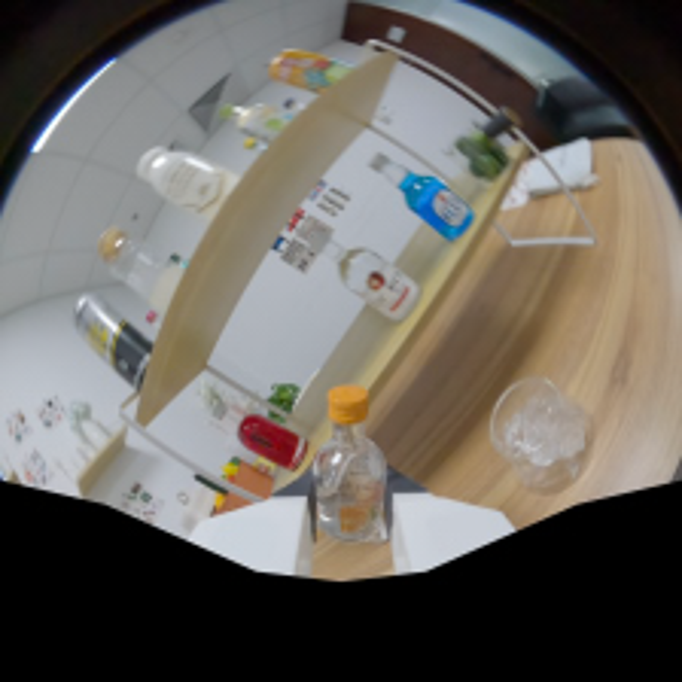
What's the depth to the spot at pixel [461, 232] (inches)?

7.7

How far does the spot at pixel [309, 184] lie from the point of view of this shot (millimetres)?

296

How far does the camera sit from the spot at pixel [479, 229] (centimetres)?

17.9

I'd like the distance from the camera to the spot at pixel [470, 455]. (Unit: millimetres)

254

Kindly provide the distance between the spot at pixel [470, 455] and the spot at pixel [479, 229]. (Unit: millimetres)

232

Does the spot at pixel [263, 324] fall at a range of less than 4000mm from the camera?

Yes

